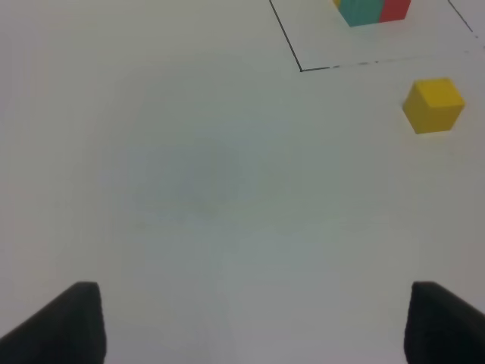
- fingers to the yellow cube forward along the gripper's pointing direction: 349mm.
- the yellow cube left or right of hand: Right.
